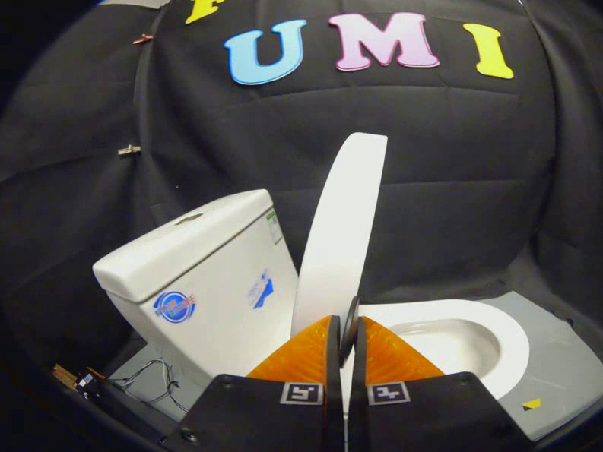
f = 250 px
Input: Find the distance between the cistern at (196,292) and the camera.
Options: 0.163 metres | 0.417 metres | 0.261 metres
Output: 0.261 metres
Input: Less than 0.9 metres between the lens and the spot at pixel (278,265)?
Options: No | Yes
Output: Yes
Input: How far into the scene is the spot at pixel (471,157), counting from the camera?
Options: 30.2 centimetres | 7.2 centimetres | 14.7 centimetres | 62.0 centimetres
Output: 62.0 centimetres
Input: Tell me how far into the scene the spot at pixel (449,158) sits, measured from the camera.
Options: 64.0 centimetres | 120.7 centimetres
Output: 64.0 centimetres
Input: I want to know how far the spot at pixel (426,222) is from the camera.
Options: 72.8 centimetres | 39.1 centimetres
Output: 72.8 centimetres
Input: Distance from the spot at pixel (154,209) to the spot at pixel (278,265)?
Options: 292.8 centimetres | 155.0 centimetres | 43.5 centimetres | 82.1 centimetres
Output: 82.1 centimetres
